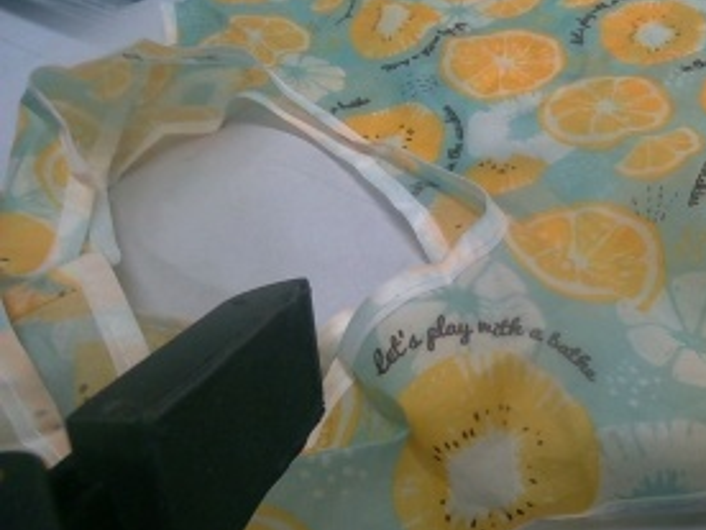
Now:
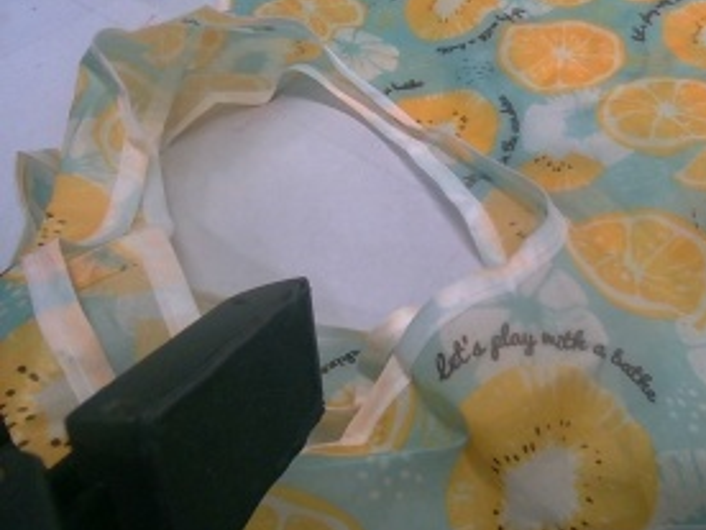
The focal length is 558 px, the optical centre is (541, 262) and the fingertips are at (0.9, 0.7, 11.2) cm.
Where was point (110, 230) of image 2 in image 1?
[55, 263]
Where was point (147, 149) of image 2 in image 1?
[93, 183]
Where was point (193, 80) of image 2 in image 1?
[141, 115]
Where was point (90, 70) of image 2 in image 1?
[30, 109]
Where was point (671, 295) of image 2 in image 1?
[615, 282]
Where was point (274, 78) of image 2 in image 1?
[222, 106]
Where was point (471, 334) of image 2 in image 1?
[407, 327]
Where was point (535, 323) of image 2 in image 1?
[472, 313]
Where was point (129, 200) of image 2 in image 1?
[75, 234]
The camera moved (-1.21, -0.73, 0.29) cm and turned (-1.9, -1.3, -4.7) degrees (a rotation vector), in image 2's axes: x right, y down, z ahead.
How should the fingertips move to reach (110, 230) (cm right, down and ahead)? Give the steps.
In image 1: (55, 263)
Lens distortion: small
Corrected for the turn = (55, 263) rotated by (1.9, 1.3, 4.7) degrees = (78, 206)
Disparity in x = 78 - 110 = -32 px
Pixels from centre = 78 - 541 = -463 px
Depth = (focal length · move right - pixels from centre · move ahead) / disparity = (558 · (-1.21) - (-463) · 0.29) / (-32) = (-675.18 - (-134.27)) / (-32) = -540.91 / (-32) = 16.9 cm
Right of the camera = (x - centre x) · depth / focal length = (110 - 541) · 16.9 / 558 = -13.1 cm
Down from the camera = (y - centre y) · depth / focal length = (230 - 262) · 16.9 / 558 = -1.0 cm
From the fingertips = (right, down, depth) - fingertips = (-13.1, -1.0, 16.9) - (0.9, 0.7, 11.2) = (-14.0, -1.7, 5.7) cm
Is that point where the fingertips would close? no
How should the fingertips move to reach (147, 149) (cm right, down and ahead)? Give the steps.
In image 1: (93, 183)
Lens distortion: small
Corrected for the turn = (93, 183) rotated by (1.9, 1.3, 4.7) degrees = (119, 130)
Disparity in x = 119 - 147 = -28 px
Pixels from centre = 119 - 541 = -422 px
Depth = (focal length · move right - pixels from centre · move ahead) / disparity = (558 · (-1.21) - (-422) · 0.29) / (-28) = (-675.18 - (-122.38)) / (-28) = -552.8 / (-28) = 19.7 cm
Right of the camera = (x - centre x) · depth / focal length = (147 - 541) · 19.7 / 558 = -13.9 cm
Down from the camera = (y - centre y) · depth / focal length = (149 - 262) · 19.7 / 558 = -4.0 cm
From the fingertips = (right, down, depth) - fingertips = (-13.9, -4.0, 19.7) - (0.9, 0.7, 11.2) = (-14.8, -4.7, 8.5) cm
Is that point where the fingertips would close? no
